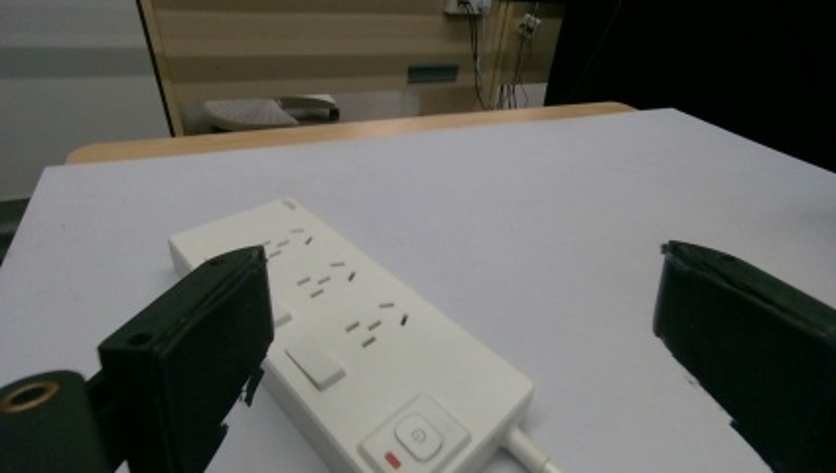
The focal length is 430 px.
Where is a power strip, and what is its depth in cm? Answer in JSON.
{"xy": [355, 345], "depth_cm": 20.7}
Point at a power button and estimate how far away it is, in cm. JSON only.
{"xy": [415, 440], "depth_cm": 17.0}
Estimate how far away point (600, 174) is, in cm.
44.9
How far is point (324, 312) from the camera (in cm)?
22.2
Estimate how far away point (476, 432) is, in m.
0.18
